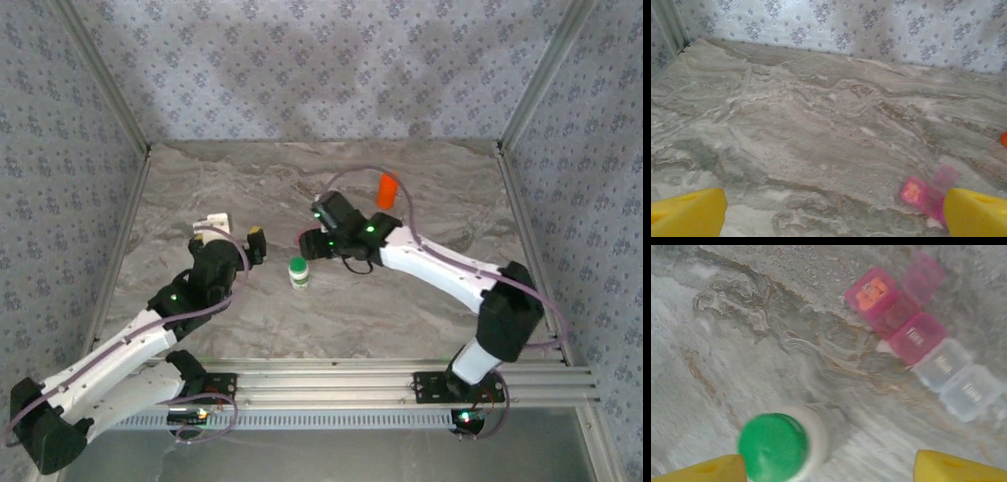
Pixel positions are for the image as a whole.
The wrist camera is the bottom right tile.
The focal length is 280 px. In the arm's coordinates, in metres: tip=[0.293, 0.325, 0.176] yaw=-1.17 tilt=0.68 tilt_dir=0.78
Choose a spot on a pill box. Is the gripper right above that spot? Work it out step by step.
Pill box: pixel (918, 336)
Where the gripper would land: (881, 432)
Error right in the image ~ 0.036 m
Error up in the image ~ 0.076 m
Image right, in the arm's axes = (cos(yaw), sin(yaw)) = (cos(-1.17), sin(-1.17)) = (0.390, -0.921)
Image up, in the arm's axes = (-sin(yaw), cos(yaw)) = (0.921, 0.390)
Move = error right * image right + error up * image up = 0.036 * (0.390, -0.921) + 0.076 * (0.921, 0.390) = (0.084, -0.004) m
Goal = tip + move = (0.293, 0.325) + (0.084, -0.004) = (0.377, 0.321) m
Distance to move = sqrt(0.084**2 + (-0.004)**2) = 0.084 m
Lined up (within 0.02 m)? 0.084 >= 0.02, so no
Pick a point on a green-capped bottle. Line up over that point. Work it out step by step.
Green-capped bottle: pixel (776, 448)
Where the gripper would land: (881, 432)
Error right in the image ~ -0.045 m
Error up in the image ~ -0.001 m
Image right, in the arm's axes = (cos(yaw), sin(yaw)) = (cos(-1.17), sin(-1.17)) = (0.390, -0.921)
Image up, in the arm's axes = (-sin(yaw), cos(yaw)) = (0.921, 0.390)
Move = error right * image right + error up * image up = -0.045 * (0.390, -0.921) + (-0.001) * (0.921, 0.390) = (-0.018, 0.041) m
Goal = tip + move = (0.293, 0.325) + (-0.018, 0.041) = (0.275, 0.366) m
Distance to move = sqrt((-0.018)**2 + 0.041**2) = 0.045 m
Lined up before the move (within 0.02 m)? 0.045 >= 0.02, so no
